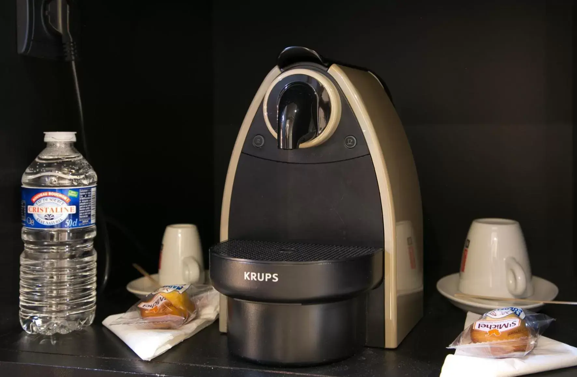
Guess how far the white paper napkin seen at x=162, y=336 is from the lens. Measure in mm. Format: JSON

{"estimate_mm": 838}

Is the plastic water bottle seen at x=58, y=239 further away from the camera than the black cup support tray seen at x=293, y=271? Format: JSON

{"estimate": true}

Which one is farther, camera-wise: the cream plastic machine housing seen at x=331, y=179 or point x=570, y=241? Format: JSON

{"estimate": "point x=570, y=241"}

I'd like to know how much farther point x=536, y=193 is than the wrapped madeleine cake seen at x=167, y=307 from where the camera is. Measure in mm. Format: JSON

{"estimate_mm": 217}

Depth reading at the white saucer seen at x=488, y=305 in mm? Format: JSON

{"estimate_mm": 926}

